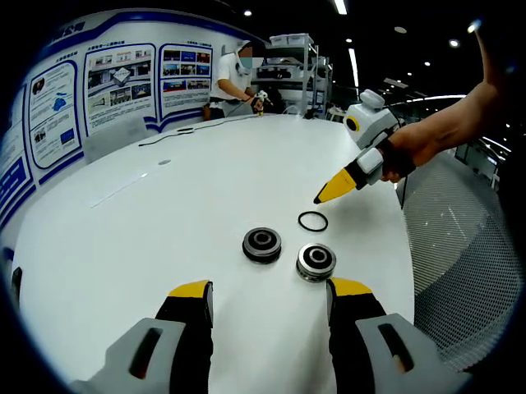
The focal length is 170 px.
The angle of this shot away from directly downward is 58°.
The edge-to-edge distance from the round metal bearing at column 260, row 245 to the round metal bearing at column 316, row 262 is 0.020 m.
